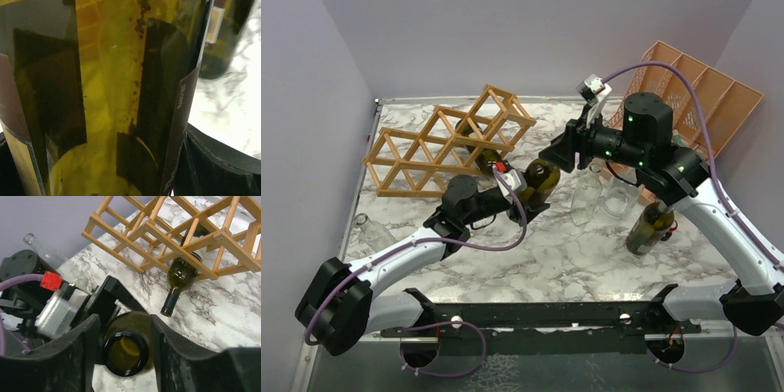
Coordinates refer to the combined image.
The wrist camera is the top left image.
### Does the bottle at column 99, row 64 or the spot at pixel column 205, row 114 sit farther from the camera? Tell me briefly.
I'd go with the spot at pixel column 205, row 114.

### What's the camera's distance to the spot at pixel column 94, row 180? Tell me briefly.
Depth: 0.075 metres.

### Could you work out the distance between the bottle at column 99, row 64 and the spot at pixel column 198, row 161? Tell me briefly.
Looks like 0.060 metres.

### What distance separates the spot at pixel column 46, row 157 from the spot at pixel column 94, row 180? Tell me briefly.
They're about 0.016 metres apart.

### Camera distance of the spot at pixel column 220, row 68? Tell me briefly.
Looks like 0.420 metres.

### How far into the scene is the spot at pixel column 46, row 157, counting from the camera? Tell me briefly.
It's 0.072 metres away.

